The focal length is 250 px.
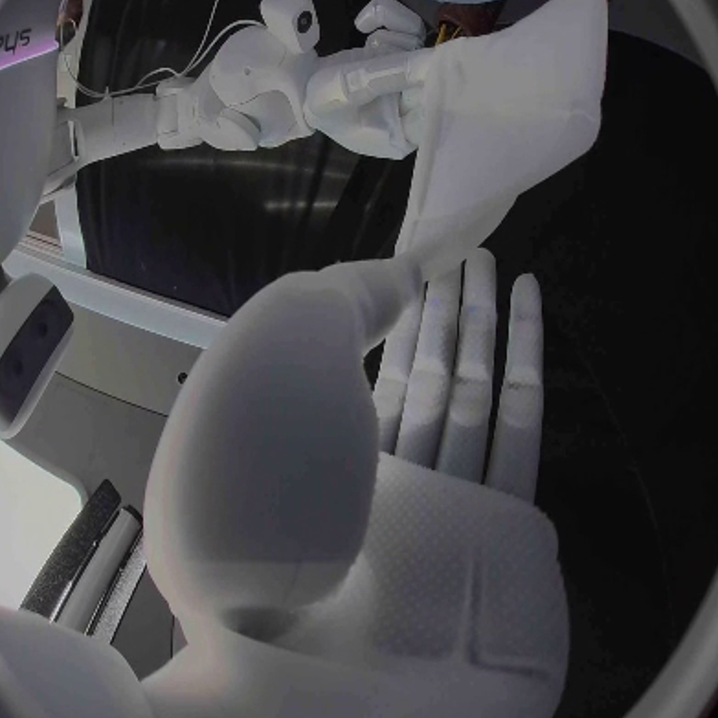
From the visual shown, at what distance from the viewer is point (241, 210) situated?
1.126 m

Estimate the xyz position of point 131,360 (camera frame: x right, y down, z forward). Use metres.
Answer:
(-1.248, 0.036, 1.029)

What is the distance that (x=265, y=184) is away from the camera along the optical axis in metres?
1.074

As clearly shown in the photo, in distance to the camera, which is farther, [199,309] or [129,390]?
[199,309]

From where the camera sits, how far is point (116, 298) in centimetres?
114.7

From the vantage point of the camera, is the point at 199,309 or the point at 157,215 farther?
the point at 199,309

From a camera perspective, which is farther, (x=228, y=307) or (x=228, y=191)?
(x=228, y=307)

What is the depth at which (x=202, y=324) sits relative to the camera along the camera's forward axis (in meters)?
1.414

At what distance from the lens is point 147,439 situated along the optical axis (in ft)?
2.990

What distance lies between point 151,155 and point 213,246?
0.552 metres

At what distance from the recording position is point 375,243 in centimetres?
119.1

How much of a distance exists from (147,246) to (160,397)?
752 mm

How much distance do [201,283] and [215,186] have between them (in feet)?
1.737

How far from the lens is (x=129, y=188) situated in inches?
34.31

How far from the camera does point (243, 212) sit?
1135 mm

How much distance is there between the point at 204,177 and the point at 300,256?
632mm

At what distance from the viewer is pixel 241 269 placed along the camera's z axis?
4.360 feet

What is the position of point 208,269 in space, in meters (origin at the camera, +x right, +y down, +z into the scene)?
(-0.901, -0.422, 1.289)

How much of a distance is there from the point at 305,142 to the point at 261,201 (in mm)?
335

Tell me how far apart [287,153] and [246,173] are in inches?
8.73

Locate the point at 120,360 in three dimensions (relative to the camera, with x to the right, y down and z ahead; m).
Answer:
(-1.299, 0.038, 0.987)
